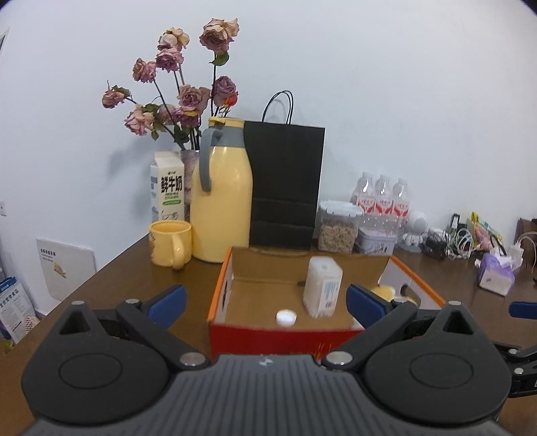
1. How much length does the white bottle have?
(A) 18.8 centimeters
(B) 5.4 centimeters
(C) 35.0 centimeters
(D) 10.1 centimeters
D
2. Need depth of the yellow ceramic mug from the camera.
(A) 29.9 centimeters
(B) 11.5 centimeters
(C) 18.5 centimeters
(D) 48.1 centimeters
D
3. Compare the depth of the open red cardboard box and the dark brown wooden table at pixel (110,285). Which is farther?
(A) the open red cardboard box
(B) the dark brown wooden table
B
